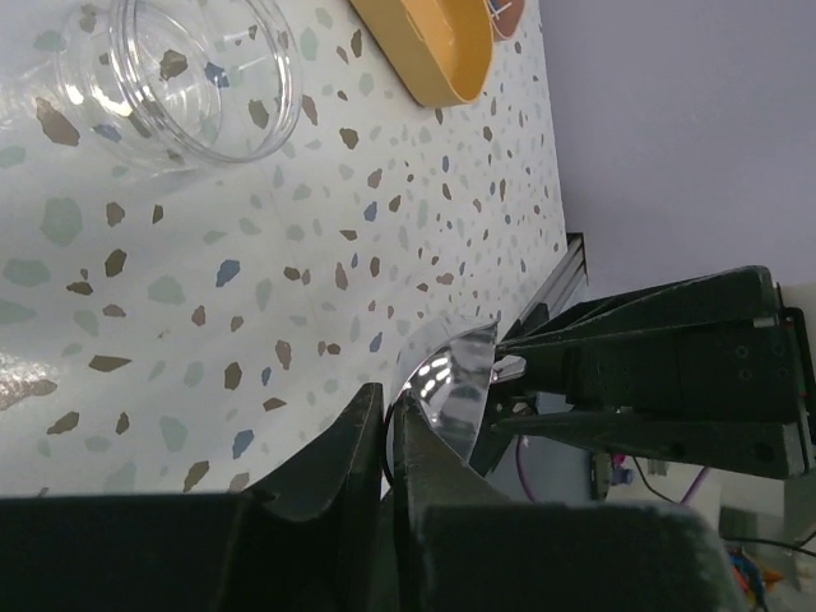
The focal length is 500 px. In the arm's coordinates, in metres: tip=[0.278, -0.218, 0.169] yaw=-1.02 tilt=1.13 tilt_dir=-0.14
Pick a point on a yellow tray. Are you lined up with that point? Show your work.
Yellow tray: at (431, 58)
Going straight down, the gripper lands at: (131, 344)
Gap right in the image ≈ 0.198 m
Gap up in the image ≈ 0.195 m
Image right, in the arm's axes = (cos(yaw), sin(yaw)) = (cos(-1.02), sin(-1.02)) = (0.523, -0.852)
Image up, in the arm's axes = (-sin(yaw), cos(yaw)) = (0.852, 0.523)
Move = gap right × image right + gap up × image up = 0.198 × (0.523, -0.852) + 0.195 × (0.852, 0.523) = (0.270, -0.067) m
Target = tip + move = (0.278, -0.218) + (0.270, -0.067) = (0.548, -0.285) m
Length of the move = √(0.270² + (-0.067)²) = 0.278 m
Lined up (within 0.02 m)? 0.278 ≥ 0.02, so no
